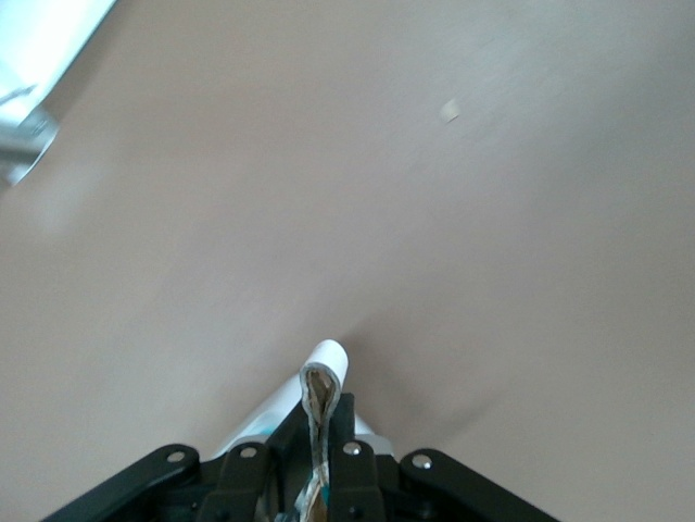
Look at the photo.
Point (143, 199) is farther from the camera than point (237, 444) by thirty-five centimetres.
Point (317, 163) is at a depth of forty-four centimetres.
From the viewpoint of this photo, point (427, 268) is forty-three centimetres away.
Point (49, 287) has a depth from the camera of fifty centimetres.
